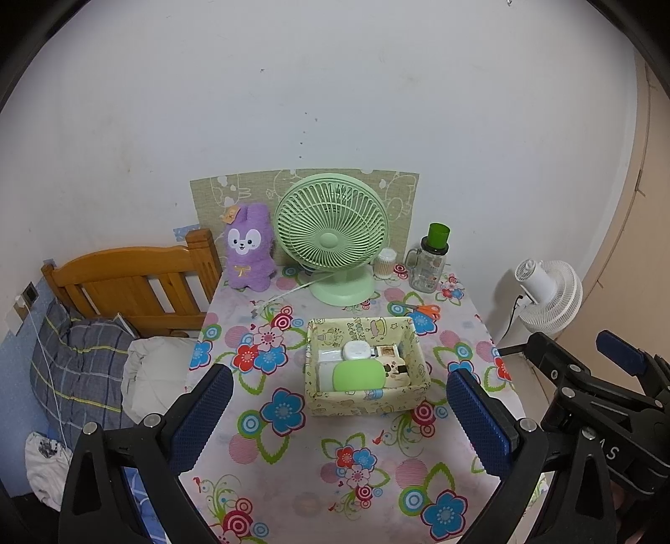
> From this vantage point, how far off is the surface at (151, 219)?
Approx. 23.4 in.
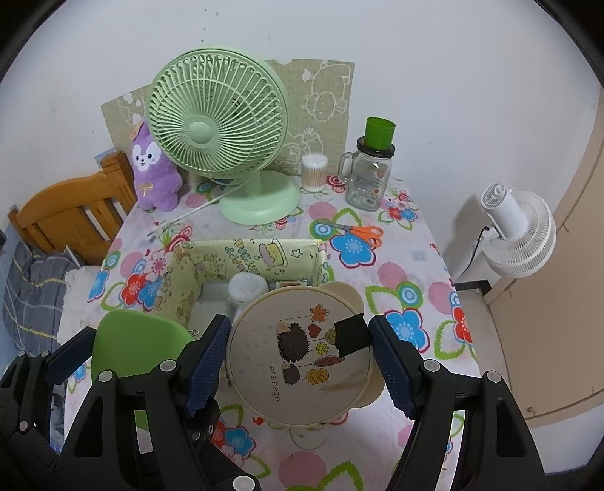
> From this vantage point, how far off is the surface at (424, 204)?
Approx. 25.1 in.
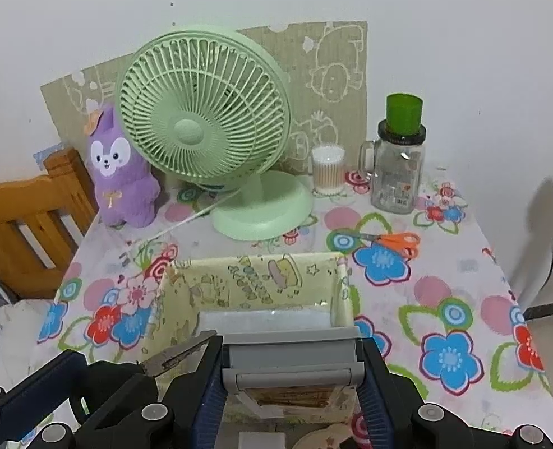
> From this vantage point, how far off is the surface at (47, 234)?
Approx. 28.5 in.
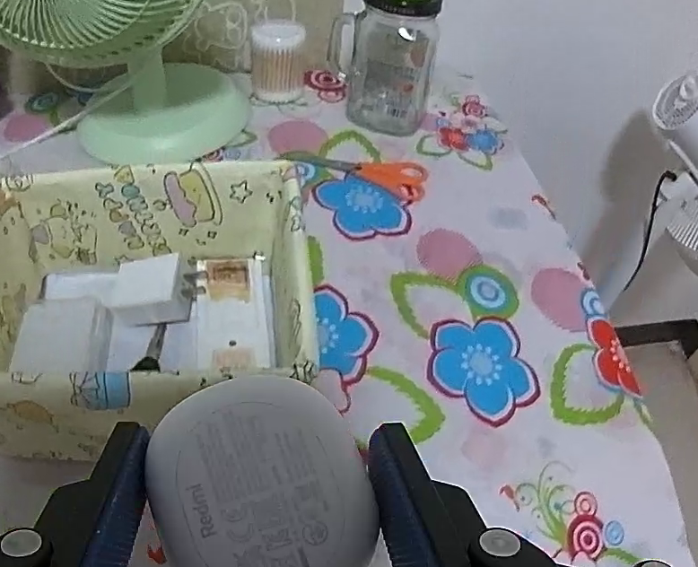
> From this vantage point, how far off is the surface at (5, 407)?
Approx. 8.6 in.
